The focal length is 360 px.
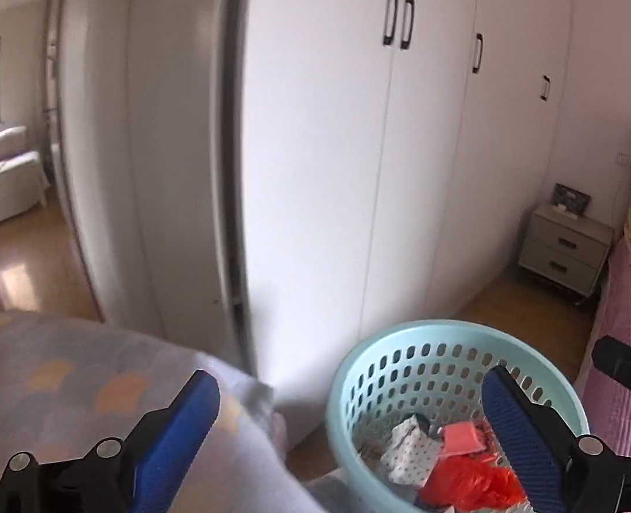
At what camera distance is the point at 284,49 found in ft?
1.472

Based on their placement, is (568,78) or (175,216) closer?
(175,216)

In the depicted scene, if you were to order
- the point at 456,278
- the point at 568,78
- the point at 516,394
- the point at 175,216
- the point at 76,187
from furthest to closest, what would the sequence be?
1. the point at 568,78
2. the point at 456,278
3. the point at 76,187
4. the point at 175,216
5. the point at 516,394

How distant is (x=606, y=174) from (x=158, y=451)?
235.1cm

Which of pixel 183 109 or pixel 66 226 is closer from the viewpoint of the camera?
pixel 183 109

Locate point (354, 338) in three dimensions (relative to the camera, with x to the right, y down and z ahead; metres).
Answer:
(0.103, 0.217, 0.933)

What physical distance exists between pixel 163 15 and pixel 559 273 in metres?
2.064

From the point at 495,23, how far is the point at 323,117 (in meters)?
0.787

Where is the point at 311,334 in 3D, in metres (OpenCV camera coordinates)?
(-0.010, 0.171, 0.778)

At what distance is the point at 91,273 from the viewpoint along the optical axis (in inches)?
36.84

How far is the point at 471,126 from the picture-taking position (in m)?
0.966

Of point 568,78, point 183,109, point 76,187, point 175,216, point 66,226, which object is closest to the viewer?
point 183,109

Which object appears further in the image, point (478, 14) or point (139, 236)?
point (139, 236)

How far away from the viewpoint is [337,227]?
70.2 centimetres

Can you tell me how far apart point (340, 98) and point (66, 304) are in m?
1.830

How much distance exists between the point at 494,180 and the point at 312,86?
101.9 cm

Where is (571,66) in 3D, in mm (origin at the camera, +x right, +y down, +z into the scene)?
(1481, -1176, 1504)

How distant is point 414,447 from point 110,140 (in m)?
0.999

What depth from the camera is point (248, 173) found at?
1.625 feet

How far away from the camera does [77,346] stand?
1.024 ft

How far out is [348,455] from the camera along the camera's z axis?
25.1 cm

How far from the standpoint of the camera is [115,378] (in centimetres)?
28.4

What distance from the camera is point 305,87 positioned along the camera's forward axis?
50.7 centimetres
